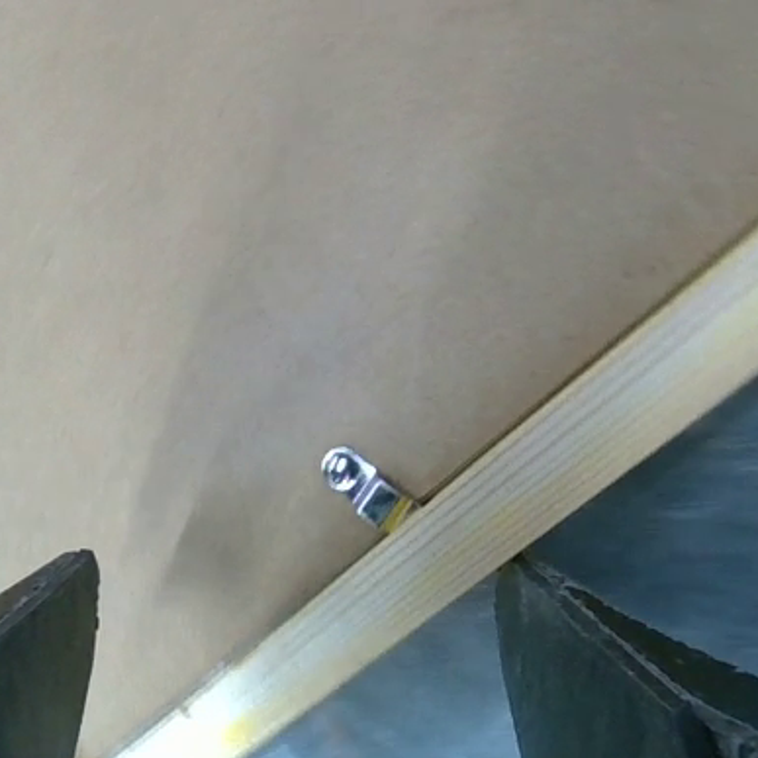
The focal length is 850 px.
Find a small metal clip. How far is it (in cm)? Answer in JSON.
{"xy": [357, 480], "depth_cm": 15.8}
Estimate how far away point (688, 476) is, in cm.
13.7
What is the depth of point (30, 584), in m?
0.12
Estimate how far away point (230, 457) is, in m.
0.17
